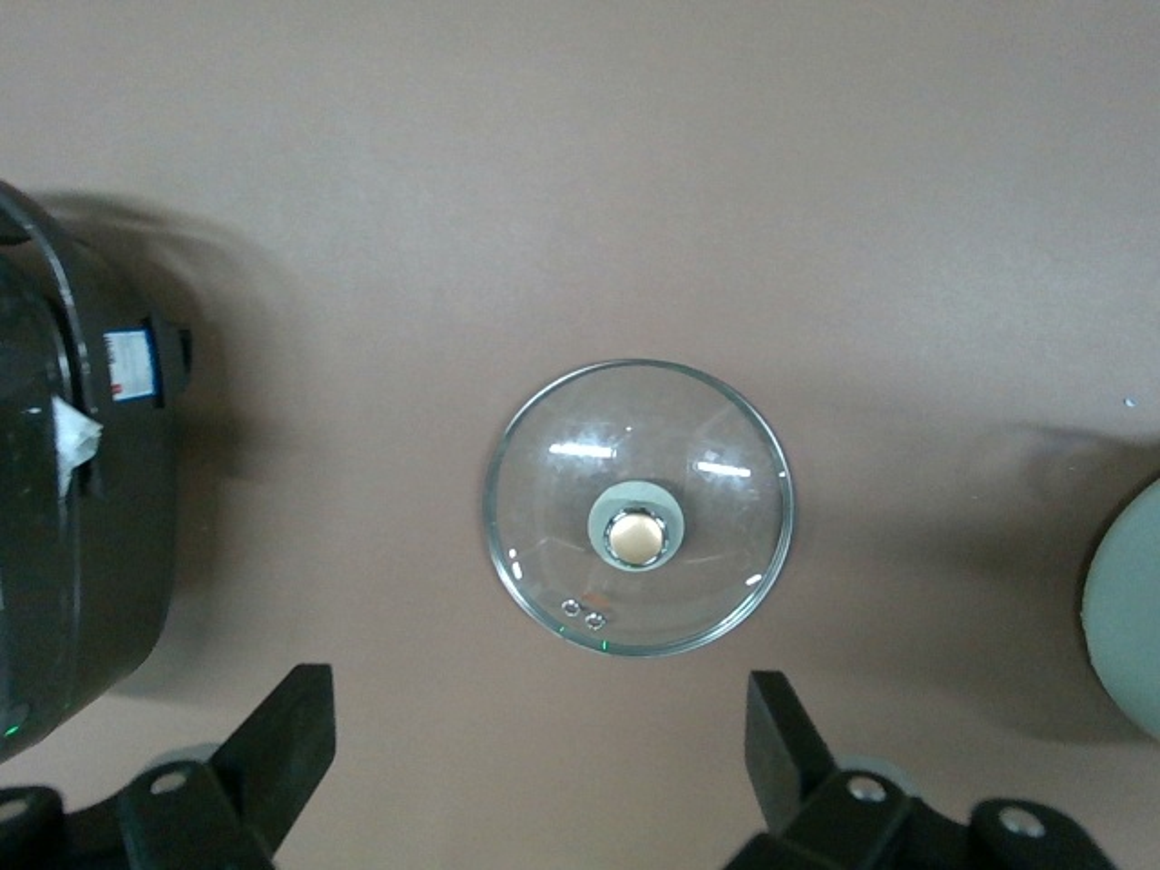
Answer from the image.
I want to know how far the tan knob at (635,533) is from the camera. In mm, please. 488
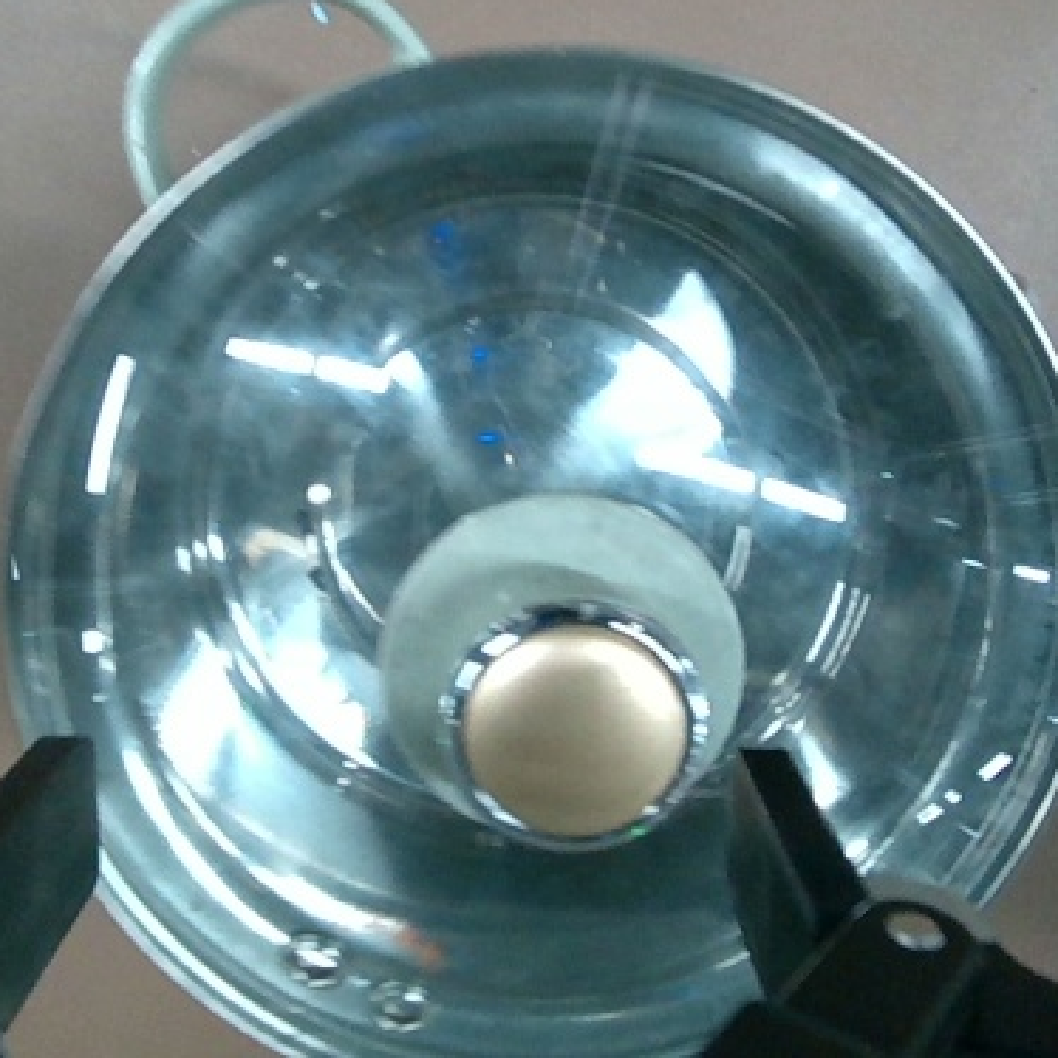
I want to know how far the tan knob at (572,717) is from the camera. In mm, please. 184
